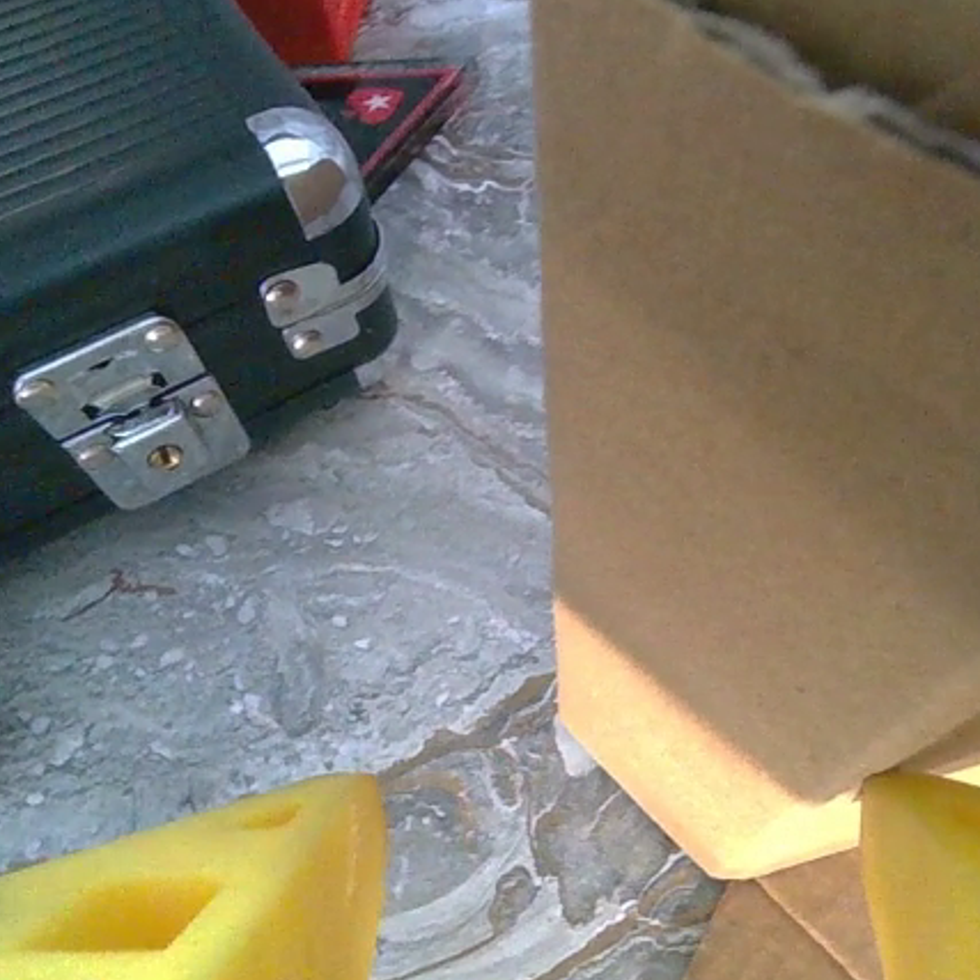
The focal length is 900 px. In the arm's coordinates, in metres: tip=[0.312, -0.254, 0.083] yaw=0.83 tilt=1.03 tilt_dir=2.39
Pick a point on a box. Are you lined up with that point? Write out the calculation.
Box: at (942, 384)
Where the gripper would land if lowered straight down: (612, 912)
Gap right in the picture ~ 0.016 m
Gap up in the picture ~ 0.009 m
Picture right, in the arm's axes = (cos(yaw), sin(yaw)) = (cos(0.83), sin(0.83)) = (0.675, 0.738)
Picture up, in the arm's axes = (-sin(yaw), cos(yaw)) = (-0.738, 0.675)
Move = gap right * picture right + gap up * picture up = 0.016 * (0.675, 0.738) + 0.009 * (-0.738, 0.675) = (0.004, 0.018) m
Target = tip + move = (0.312, -0.254) + (0.004, 0.018) = (0.316, -0.236) m
Distance to move = sqrt(0.004**2 + 0.018**2) = 0.018 m
Lined up (within 0.02 m)? 0.018 < 0.02, so yes
